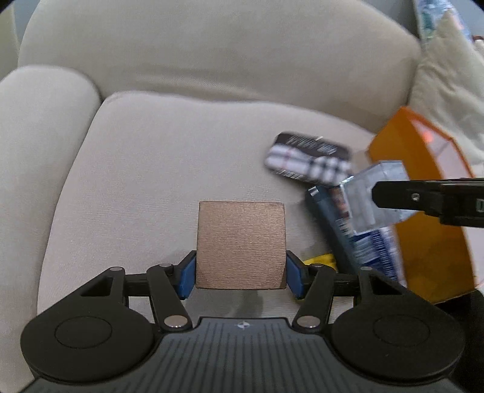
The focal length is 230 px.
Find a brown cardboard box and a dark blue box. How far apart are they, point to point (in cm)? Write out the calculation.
Brown cardboard box: pixel (240, 245), depth ≈ 13.7 cm
Dark blue box: pixel (329, 220), depth ≈ 23.6 cm
Offset in the image plane ≈ 9.3 cm
Depth offset = 23.6 − 13.7 = 9.9 cm
Straight-line distance = √(offset in the image plane² + depth offset²) = √(9.3² + 9.9²) = 13.6 cm
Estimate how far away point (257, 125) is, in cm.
35.0
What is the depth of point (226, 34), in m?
0.32
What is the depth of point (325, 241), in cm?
26.0
